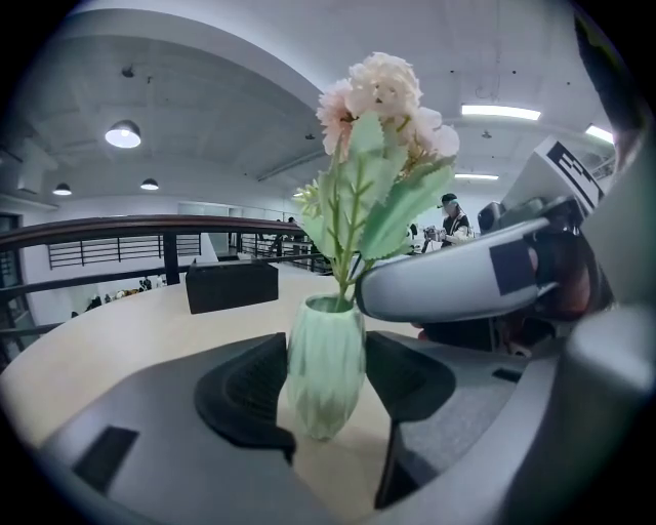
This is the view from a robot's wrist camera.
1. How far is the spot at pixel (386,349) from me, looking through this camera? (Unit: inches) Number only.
2.7
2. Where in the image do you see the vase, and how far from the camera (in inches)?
(326,362), 2.8 inches
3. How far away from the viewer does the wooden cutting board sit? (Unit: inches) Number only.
wooden cutting board not found
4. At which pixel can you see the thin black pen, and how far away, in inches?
not in frame
